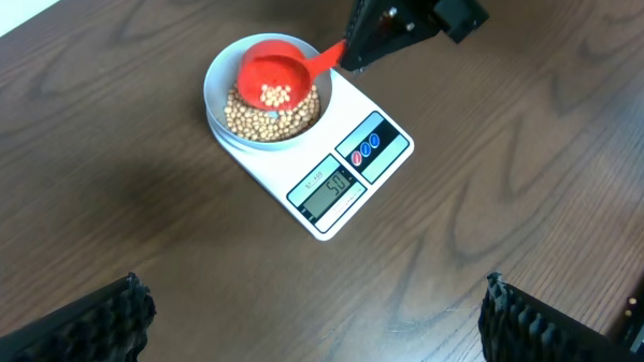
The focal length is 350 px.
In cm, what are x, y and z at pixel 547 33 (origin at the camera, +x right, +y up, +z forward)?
(30.4, 19.8, 46.6)

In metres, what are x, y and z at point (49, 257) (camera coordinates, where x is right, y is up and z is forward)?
(-0.271, -0.076, 0.342)

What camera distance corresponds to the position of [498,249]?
368 mm

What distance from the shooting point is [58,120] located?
390 mm

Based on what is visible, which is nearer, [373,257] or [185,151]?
[373,257]

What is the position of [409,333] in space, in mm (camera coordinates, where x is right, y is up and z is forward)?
(84, -147, 337)

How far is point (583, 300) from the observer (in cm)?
35.6

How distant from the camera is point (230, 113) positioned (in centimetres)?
34.5

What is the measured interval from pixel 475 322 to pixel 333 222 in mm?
171

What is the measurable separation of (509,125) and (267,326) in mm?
354

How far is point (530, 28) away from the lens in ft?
1.534

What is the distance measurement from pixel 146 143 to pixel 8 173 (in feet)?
0.479

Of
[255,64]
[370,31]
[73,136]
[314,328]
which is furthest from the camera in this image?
[73,136]

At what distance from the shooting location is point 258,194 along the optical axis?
37.4 centimetres

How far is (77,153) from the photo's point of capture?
1.242 feet

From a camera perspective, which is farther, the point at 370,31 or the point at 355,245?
the point at 355,245

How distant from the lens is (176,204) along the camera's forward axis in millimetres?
366

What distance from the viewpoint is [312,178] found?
1.185ft

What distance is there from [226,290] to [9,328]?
0.659 feet

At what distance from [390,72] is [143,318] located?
403mm

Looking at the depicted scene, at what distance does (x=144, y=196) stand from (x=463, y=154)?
14.01 inches

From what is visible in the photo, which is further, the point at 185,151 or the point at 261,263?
the point at 185,151

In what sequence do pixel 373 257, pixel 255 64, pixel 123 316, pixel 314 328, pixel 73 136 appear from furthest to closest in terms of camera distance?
1. pixel 73 136
2. pixel 373 257
3. pixel 314 328
4. pixel 255 64
5. pixel 123 316
